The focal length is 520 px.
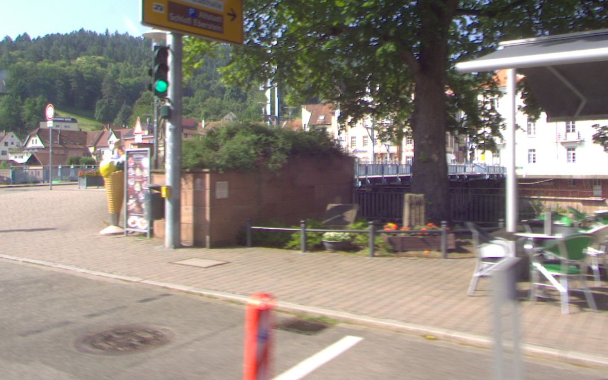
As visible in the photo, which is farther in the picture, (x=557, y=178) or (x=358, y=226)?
(x=557, y=178)

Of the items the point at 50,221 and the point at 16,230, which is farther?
the point at 50,221

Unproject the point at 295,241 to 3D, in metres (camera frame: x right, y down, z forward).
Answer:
(-0.16, 0.90, 9.64)

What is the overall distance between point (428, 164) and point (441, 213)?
1.01m

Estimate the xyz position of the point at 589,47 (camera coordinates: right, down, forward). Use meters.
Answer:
(3.49, -1.67, 6.08)

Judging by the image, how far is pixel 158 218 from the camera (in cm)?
978

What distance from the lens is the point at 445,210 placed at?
1064cm

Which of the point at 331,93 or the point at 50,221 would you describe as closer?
the point at 50,221

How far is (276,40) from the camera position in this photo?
12.9m

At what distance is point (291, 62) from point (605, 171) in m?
54.0

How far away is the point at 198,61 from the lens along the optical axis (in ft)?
39.4

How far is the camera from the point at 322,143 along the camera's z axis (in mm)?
11884

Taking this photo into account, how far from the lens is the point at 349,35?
32.5 feet

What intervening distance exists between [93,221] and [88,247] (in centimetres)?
360

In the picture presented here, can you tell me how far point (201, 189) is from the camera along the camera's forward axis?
9488mm

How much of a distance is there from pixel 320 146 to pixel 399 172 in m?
25.3

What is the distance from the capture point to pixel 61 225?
39.1 ft

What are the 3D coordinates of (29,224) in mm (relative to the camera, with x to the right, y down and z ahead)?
(-6233, 735, 12021)

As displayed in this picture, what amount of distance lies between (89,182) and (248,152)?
1345 centimetres

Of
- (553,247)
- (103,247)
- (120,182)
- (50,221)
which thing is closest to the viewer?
(553,247)

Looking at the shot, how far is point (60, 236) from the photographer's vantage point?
34.6 feet

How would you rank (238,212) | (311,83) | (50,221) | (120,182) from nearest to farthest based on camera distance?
(238,212), (120,182), (50,221), (311,83)

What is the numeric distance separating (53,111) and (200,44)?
11.4m
